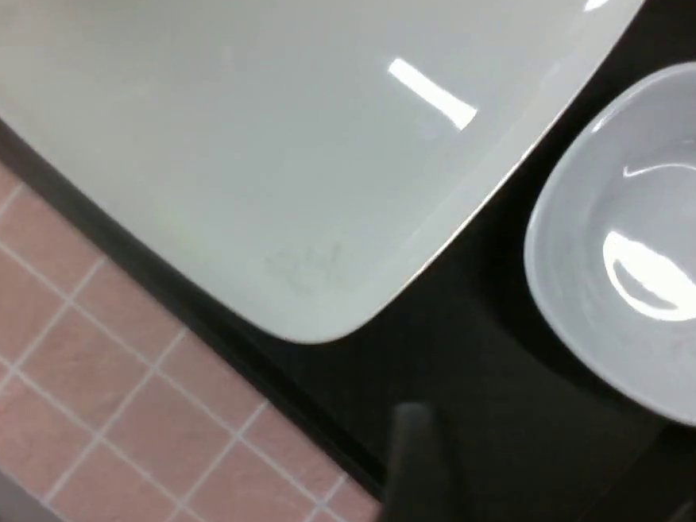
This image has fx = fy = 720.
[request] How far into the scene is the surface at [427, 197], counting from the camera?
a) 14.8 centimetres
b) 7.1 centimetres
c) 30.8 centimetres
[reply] c)
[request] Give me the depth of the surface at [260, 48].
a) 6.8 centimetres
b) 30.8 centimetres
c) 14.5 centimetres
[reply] b)
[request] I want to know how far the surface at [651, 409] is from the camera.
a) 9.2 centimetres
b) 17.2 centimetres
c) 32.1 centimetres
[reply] c)
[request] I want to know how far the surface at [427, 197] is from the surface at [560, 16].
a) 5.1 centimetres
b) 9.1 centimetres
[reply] b)
